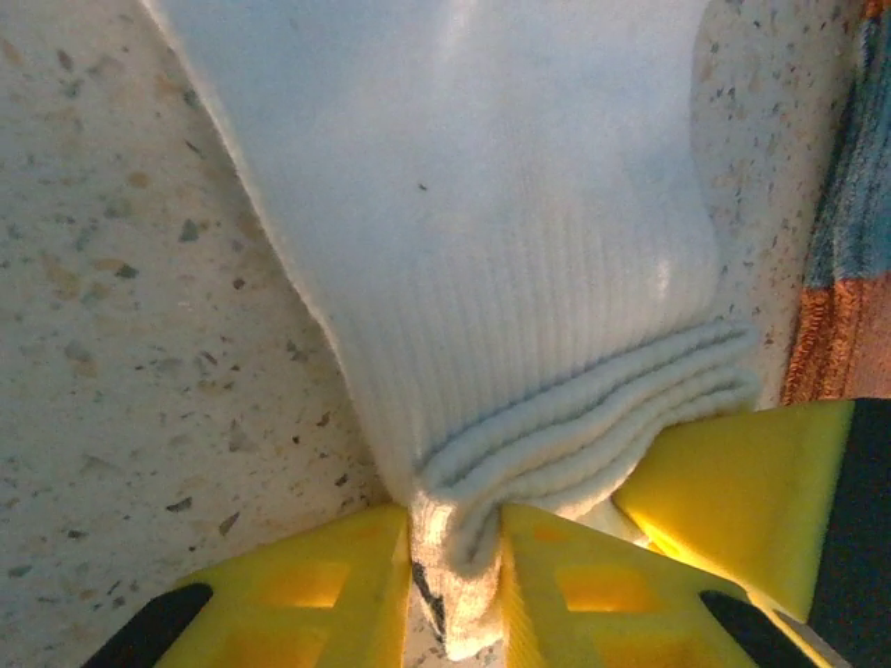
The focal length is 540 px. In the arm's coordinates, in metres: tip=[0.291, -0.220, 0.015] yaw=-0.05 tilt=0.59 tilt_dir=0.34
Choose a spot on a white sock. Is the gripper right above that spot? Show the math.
White sock: pixel (487, 209)
Going straight down, the gripper lands at: (452, 532)
Error right in the image ≈ 0.007 m
Error up in the image ≈ 0.054 m
Image right, in the arm's axes = (cos(yaw), sin(yaw)) = (cos(-0.05), sin(-0.05)) = (0.999, -0.050)
Image up, in the arm's axes = (-sin(yaw), cos(yaw)) = (0.050, 0.999)
Move = error right × image right + error up × image up = 0.007 × (0.999, -0.050) + 0.054 × (0.050, 0.999) = (0.010, 0.054) m
New position = tip + move = (0.291, -0.220) + (0.010, 0.054) = (0.301, -0.166) m
Length of the move = √(0.010² + 0.054²) = 0.055 m
Lined up (within 0.02 m)? 0.055 ≥ 0.02, so no
